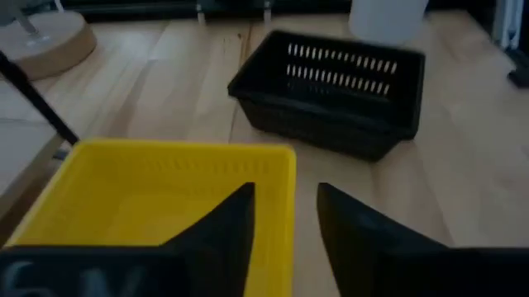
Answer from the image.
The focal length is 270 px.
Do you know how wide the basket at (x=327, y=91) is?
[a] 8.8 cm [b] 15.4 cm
[b] 15.4 cm

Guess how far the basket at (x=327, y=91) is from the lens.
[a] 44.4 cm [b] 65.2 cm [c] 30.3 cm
[c] 30.3 cm

